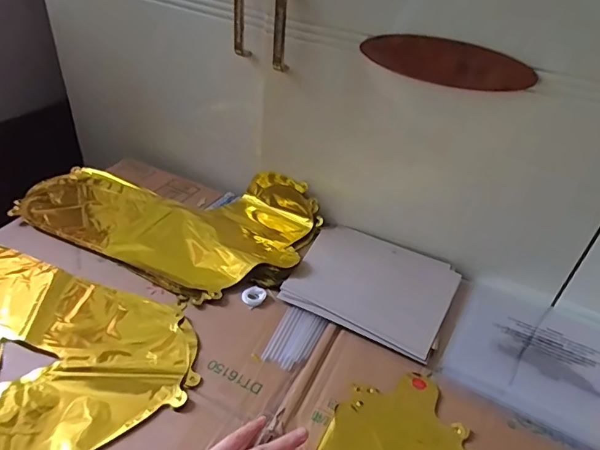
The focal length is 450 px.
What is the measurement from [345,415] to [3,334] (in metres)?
0.38

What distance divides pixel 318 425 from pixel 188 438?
0.408 feet

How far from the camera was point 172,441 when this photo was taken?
1.372 ft

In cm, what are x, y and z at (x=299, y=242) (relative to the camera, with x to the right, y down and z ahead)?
(-0.1, 2.6, 66.8)

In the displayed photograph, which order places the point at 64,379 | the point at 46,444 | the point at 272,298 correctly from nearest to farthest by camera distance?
the point at 46,444 < the point at 64,379 < the point at 272,298

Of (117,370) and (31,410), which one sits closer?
(31,410)

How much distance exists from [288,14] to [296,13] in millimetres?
13

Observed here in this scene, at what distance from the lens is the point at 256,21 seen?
0.61 metres

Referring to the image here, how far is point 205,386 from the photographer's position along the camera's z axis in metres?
0.46

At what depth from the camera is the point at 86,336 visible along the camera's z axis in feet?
1.63

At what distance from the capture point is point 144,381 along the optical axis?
46.0 centimetres

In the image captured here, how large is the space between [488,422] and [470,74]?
1.243ft

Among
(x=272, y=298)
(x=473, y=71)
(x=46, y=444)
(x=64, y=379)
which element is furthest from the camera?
(x=272, y=298)

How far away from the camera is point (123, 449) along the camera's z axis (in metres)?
0.41

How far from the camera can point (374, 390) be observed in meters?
0.48

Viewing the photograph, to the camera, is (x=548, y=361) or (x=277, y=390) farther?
(x=548, y=361)

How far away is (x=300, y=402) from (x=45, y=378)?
10.18 inches

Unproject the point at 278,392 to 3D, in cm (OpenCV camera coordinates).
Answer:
(-2.3, 17.4, 46.8)

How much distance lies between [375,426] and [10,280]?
461mm

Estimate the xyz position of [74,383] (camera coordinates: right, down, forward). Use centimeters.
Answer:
(-22.7, 16.0, 45.3)

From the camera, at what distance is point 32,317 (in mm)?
512

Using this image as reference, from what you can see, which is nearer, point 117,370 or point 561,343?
point 117,370

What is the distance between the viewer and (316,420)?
1.457 feet
